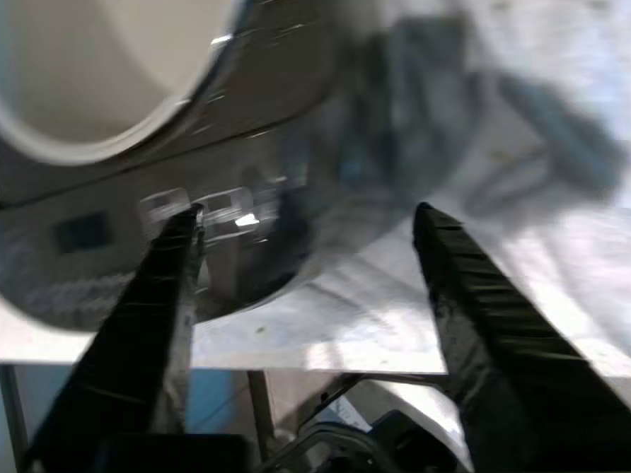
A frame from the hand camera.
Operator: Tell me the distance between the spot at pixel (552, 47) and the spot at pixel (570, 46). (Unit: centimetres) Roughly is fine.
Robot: 1 centimetre
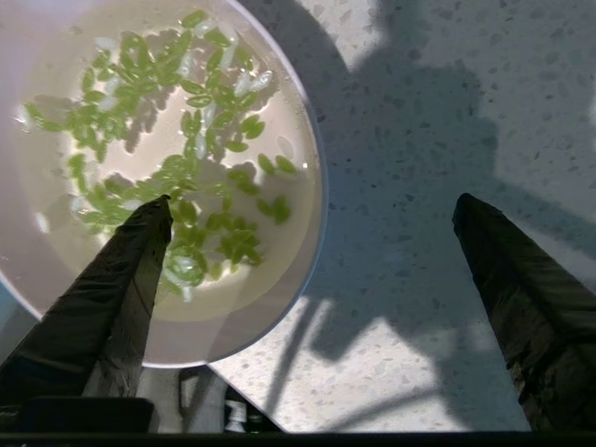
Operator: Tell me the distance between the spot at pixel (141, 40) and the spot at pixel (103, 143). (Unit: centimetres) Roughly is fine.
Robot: 4 centimetres
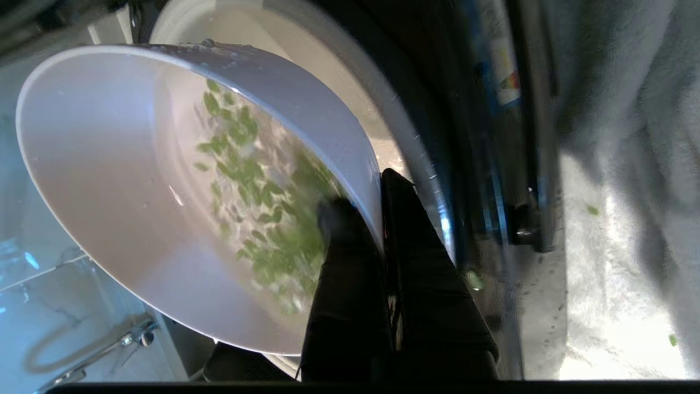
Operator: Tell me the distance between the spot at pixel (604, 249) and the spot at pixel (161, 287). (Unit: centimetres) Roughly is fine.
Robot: 25 centimetres
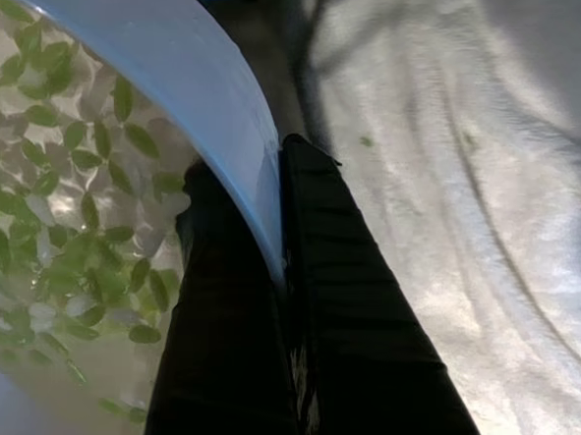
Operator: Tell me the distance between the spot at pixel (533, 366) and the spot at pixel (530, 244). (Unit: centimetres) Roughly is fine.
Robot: 7 centimetres
